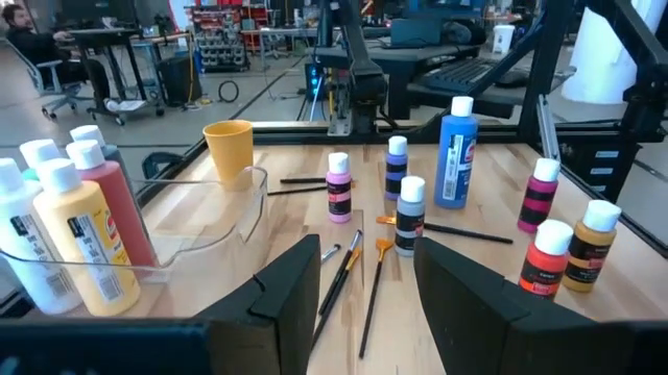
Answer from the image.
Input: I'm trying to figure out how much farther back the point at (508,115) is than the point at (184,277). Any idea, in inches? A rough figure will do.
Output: 18 inches
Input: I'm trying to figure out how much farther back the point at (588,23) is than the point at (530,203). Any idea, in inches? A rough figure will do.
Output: 85 inches
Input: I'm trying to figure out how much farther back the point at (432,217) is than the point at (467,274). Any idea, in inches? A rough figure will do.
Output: 16 inches
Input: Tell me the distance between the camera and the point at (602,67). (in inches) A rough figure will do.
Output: 104 inches
